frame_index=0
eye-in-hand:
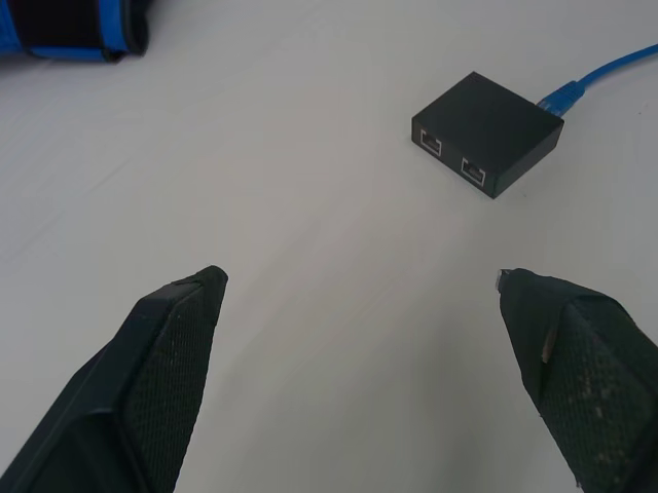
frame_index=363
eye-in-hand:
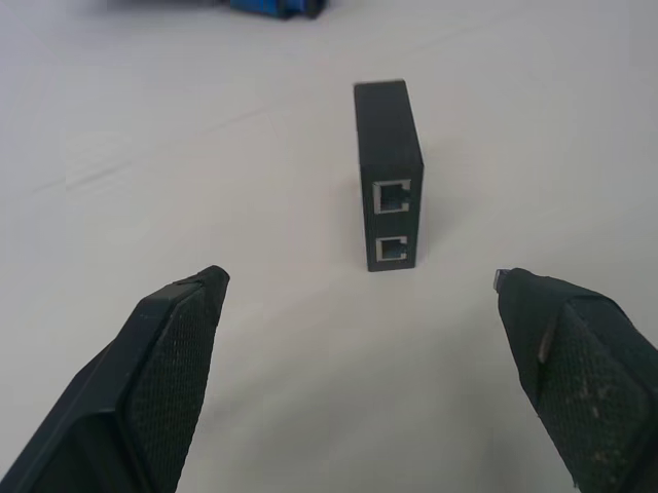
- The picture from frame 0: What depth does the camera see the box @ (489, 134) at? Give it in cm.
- 19.4 cm from the camera.
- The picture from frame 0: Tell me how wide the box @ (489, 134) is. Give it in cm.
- Best guess: 5.9 cm.
